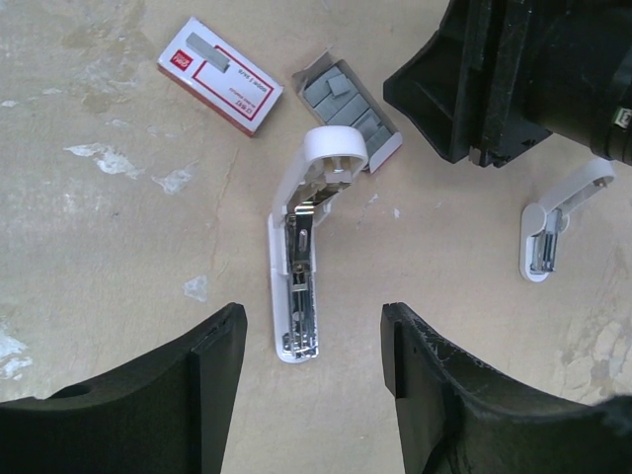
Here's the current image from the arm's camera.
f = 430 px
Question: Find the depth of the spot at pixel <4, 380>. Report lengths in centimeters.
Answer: 24.8 centimeters

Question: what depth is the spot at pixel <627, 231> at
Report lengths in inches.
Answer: 15.3 inches

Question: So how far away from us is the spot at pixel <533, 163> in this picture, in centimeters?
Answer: 35.4 centimeters

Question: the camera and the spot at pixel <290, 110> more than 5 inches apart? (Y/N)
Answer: Y

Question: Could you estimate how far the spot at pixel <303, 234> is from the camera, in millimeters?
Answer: 253 millimeters

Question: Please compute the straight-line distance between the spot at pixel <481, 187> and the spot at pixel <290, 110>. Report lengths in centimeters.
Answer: 16.6 centimeters

